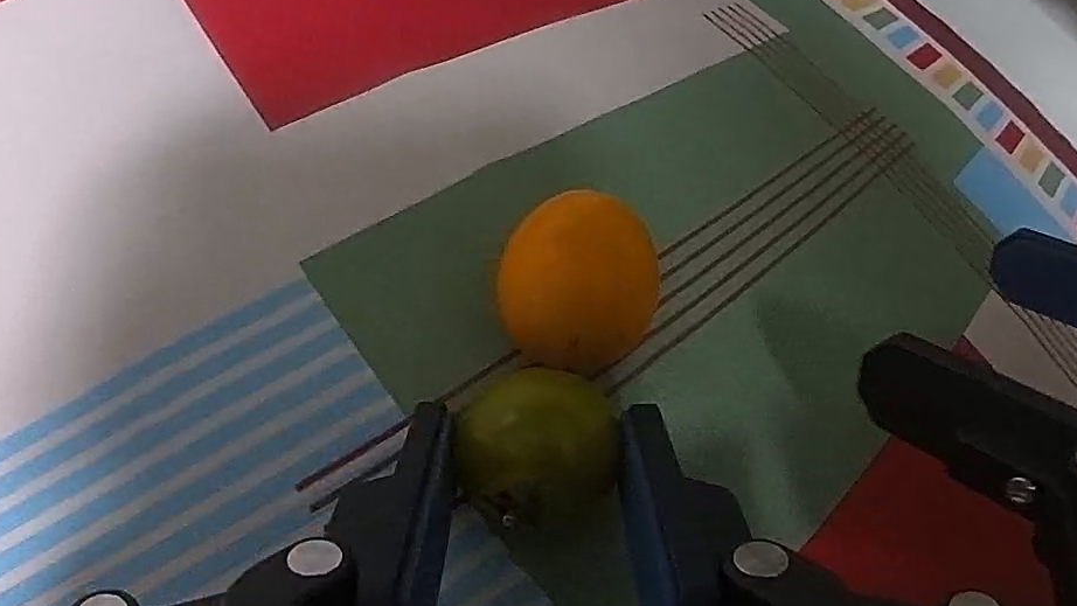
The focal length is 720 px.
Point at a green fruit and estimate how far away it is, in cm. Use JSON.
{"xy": [541, 438], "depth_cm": 10.6}
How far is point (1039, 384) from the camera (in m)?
0.168
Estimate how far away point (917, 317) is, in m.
0.171
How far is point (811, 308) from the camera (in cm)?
16.5
